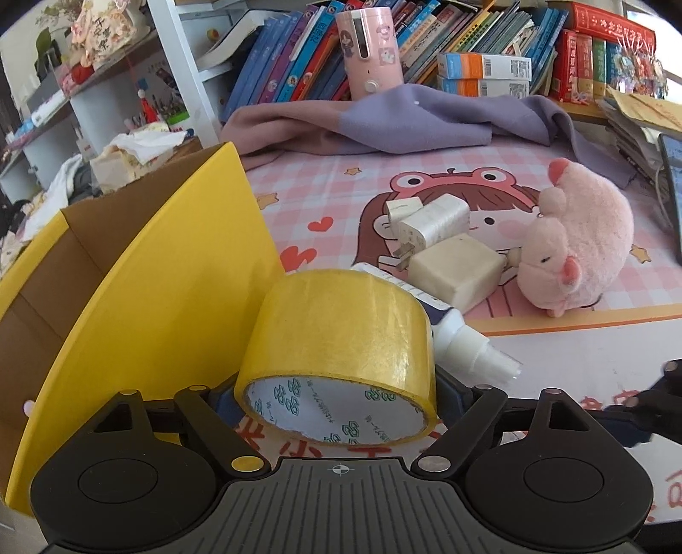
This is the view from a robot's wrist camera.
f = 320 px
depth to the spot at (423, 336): 11.3 centimeters
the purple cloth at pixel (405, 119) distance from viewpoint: 34.1 centimeters
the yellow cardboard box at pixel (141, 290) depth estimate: 11.1 centimeters
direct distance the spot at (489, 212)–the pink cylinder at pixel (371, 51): 29.0 centimeters
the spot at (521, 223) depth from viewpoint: 24.9 centimeters
